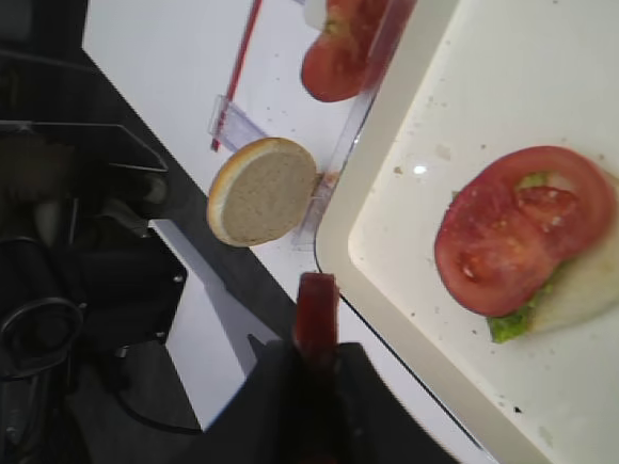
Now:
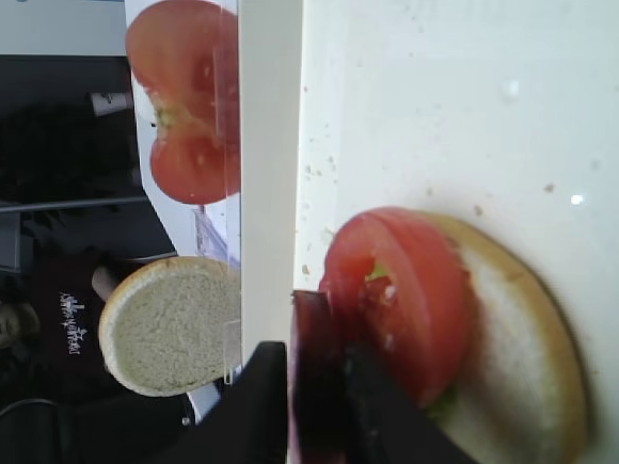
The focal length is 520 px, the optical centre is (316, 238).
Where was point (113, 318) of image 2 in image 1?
[236, 175]
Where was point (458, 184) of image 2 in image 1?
[590, 139]
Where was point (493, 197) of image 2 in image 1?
[616, 152]
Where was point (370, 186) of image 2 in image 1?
[504, 125]
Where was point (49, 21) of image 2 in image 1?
out of view
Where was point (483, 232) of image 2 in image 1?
[601, 168]
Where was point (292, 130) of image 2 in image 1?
[425, 67]
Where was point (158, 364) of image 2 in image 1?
[242, 219]
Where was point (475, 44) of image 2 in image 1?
out of view
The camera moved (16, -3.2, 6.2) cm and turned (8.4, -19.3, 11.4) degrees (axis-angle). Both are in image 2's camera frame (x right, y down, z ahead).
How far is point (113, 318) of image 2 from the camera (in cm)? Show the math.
Same point in image 1: (236, 175)
Lens distortion: small
Corrected for the turn = (236, 175) rotated by (-8.4, 19.3, -11.4) degrees = (409, 251)
Shift in x = 409 - 113 = 296 px
Pixels from centre = 409 - 316 = 93 px
Depth = (focal length * move right - pixels from centre * move ahead) / shift = (520 * 16 - 93 * 6.2) / 296 = (8320 - 576.6) / 296 = 7743.4 / 296 = 26.2 cm
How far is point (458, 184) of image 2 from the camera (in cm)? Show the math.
Same point in image 1: (590, 139)
Lens distortion: small
Corrected for the turn = (590, 139) rotated by (-8.4, 19.3, -11.4) degrees = (832, 115)
Shift in x = 832 - 458 = 374 px
Pixels from centre = 832 - 316 = 516 px
Depth = (focal length * move right - pixels from centre * move ahead) / shift = (520 * 16 - 516 * 6.2) / 374 = (8320 - 3199.2) / 374 = 5120.8 / 374 = 13.7 cm
